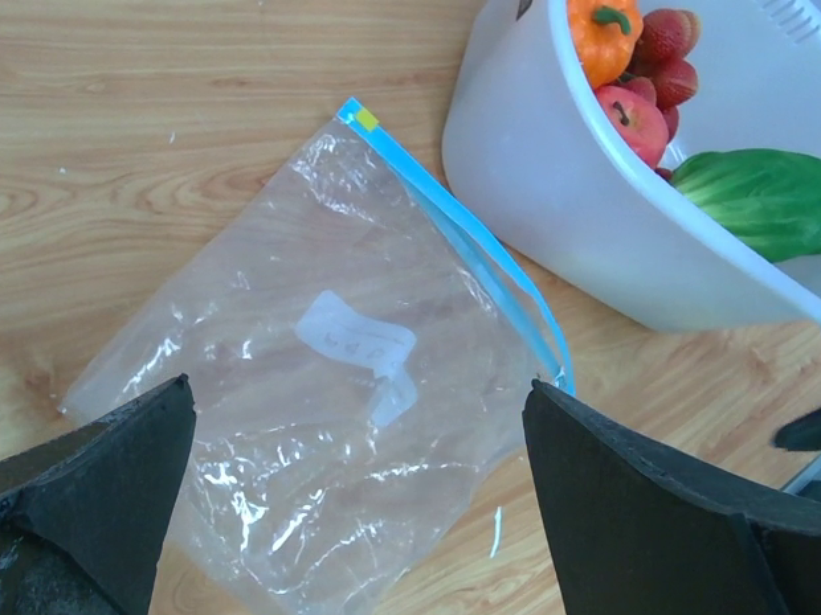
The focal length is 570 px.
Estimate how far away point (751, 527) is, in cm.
6.4
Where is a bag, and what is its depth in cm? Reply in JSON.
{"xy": [322, 384], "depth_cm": 34.8}
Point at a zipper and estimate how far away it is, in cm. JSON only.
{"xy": [461, 245], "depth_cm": 41.9}
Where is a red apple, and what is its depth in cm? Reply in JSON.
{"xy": [636, 122], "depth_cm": 38.8}
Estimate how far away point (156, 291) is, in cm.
31.3
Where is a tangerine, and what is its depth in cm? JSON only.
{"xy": [603, 29], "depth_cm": 36.1}
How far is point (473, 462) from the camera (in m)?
0.389
